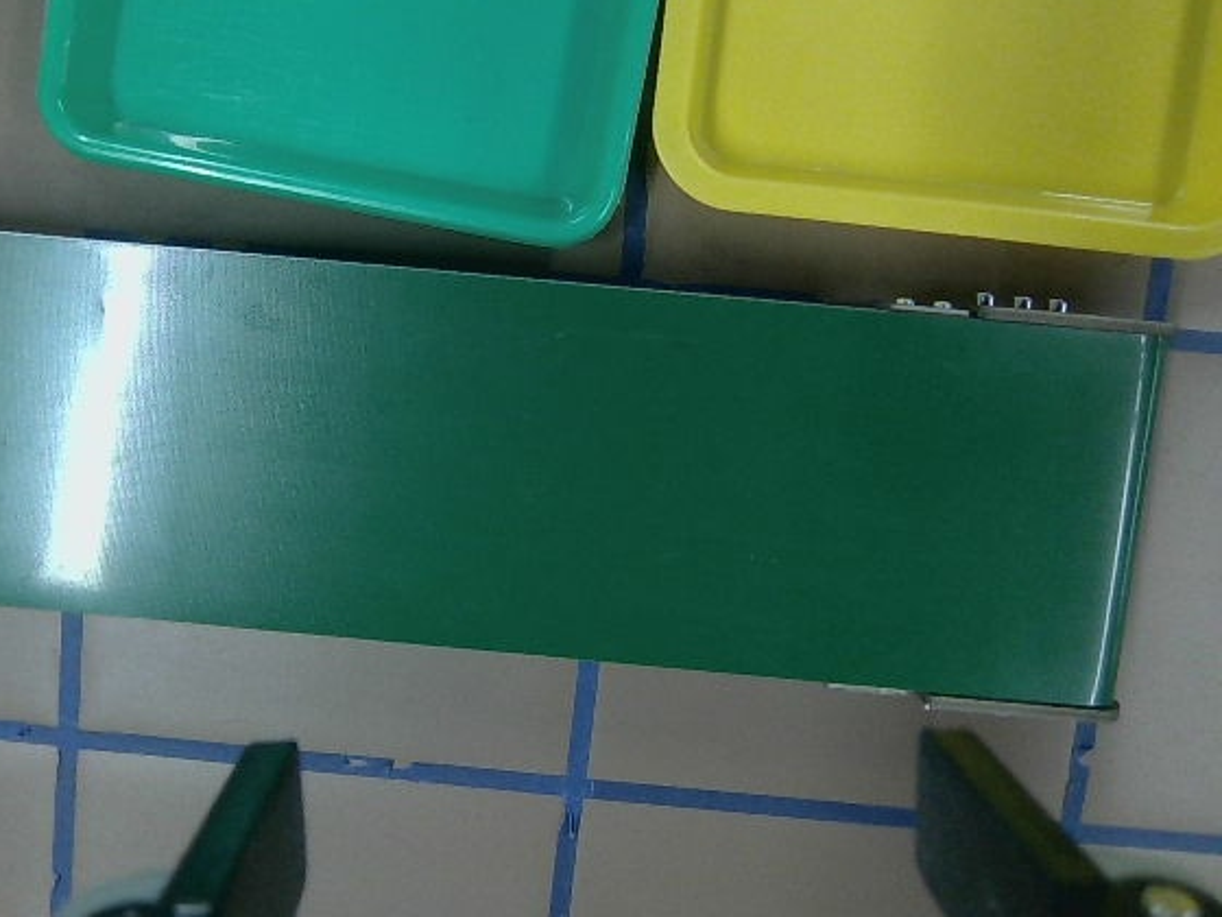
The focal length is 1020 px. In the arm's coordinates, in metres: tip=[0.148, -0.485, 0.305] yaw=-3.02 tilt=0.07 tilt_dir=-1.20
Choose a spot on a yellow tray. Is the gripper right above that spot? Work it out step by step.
Yellow tray: pixel (967, 53)
Where the gripper would land: (571, 512)
Offset right in the image ≈ 0.178 m
Offset up in the image ≈ 0.188 m
Image right, in the arm's axes = (cos(yaw), sin(yaw)) = (cos(-3.02), sin(-3.02)) = (-0.993, -0.121)
Image up, in the arm's axes = (-sin(yaw), cos(yaw)) = (0.121, -0.993)
Move = offset right * image right + offset up * image up = 0.178 * (-0.993, -0.121) + 0.188 * (0.121, -0.993) = (-0.154, -0.208) m
Goal = tip + move = (0.148, -0.485) + (-0.154, -0.208) = (-0.006, -0.693) m
Length of the move = sqrt((-0.154)^2 + (-0.208)^2) = 0.259 m
Lined up (within 0.02 m)? 0.259 >= 0.02, so no
